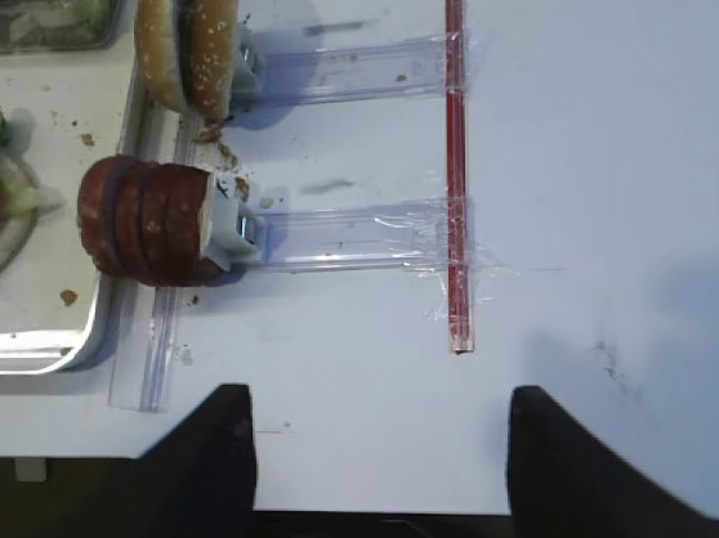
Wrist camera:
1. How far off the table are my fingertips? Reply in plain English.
I'd estimate 19.8 cm.
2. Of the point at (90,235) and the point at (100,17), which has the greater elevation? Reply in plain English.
The point at (90,235) is higher.
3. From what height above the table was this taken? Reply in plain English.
It's 31.9 cm up.
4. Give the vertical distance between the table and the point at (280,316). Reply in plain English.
Its height is 0.0 cm.
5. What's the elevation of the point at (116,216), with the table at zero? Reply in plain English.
Its height is 6.5 cm.
